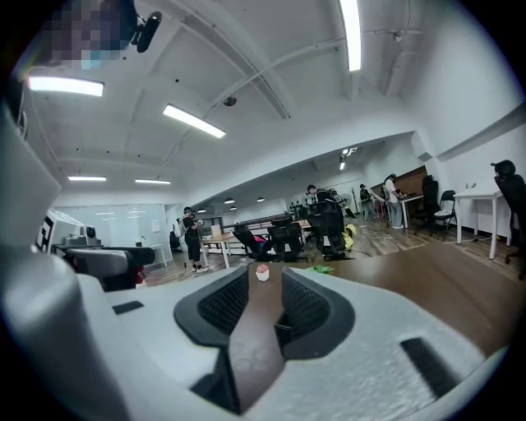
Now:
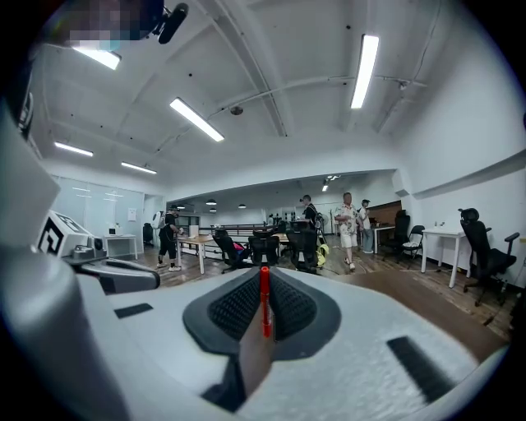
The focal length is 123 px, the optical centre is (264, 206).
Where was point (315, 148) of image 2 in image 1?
[322, 123]
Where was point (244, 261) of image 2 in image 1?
[268, 253]
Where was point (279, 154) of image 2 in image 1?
[285, 138]
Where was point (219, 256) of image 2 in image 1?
[244, 251]
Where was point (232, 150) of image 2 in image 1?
[236, 144]
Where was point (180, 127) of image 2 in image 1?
[182, 134]
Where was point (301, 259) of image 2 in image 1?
[326, 243]
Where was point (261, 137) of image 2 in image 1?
[264, 124]
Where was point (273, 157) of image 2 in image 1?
[280, 142]
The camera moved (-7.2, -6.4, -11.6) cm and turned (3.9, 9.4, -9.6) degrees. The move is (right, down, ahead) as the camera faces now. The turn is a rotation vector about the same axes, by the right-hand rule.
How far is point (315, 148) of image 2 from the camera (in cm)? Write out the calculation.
In image 1: (322, 123)
Lens distortion: too large to triangulate
Depth by eye ≈ 284.6 cm
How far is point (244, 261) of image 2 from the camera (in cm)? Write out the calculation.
In image 1: (268, 253)
Lens distortion: small
With the camera's turn undone = (268, 253) rotated by (-3.9, -9.4, 9.6) degrees = (239, 262)
Shift in x = 239 − 244 = -5 px, too small to triangulate
Depth by eye ≈ 284.3 cm
